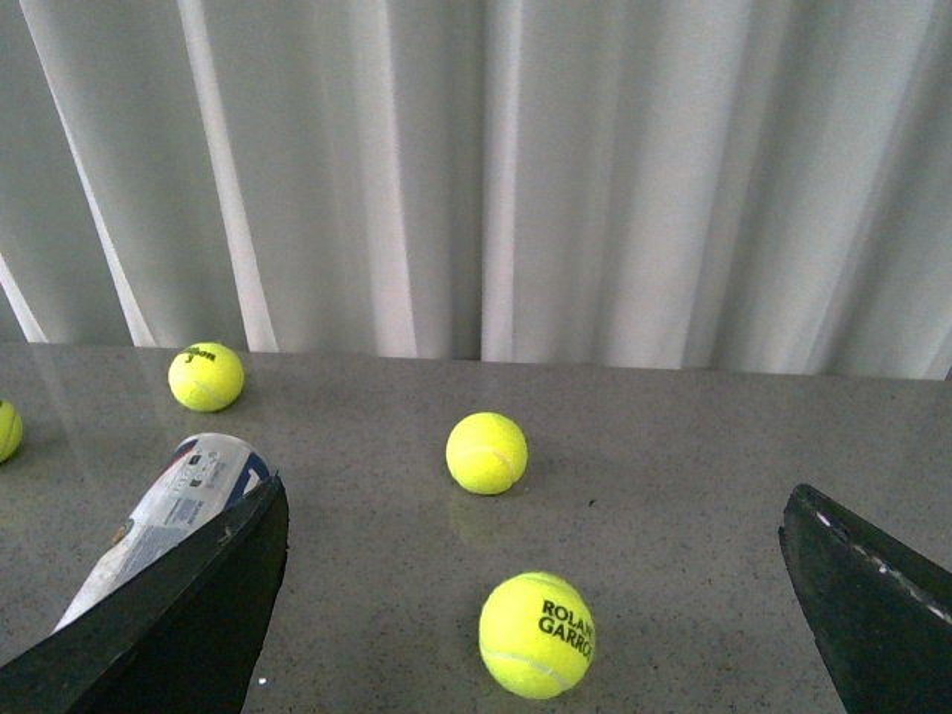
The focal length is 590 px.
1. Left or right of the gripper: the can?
left
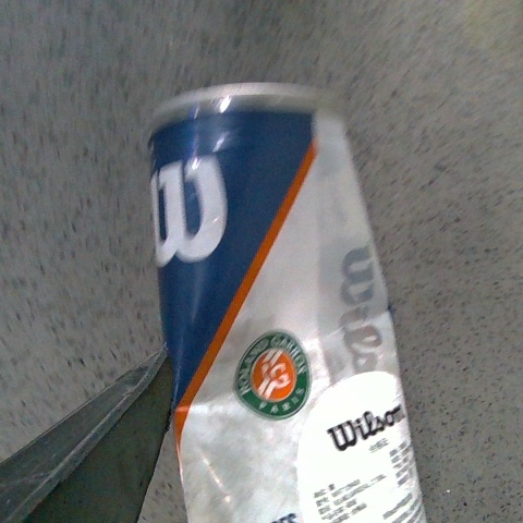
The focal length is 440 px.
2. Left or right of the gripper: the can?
left
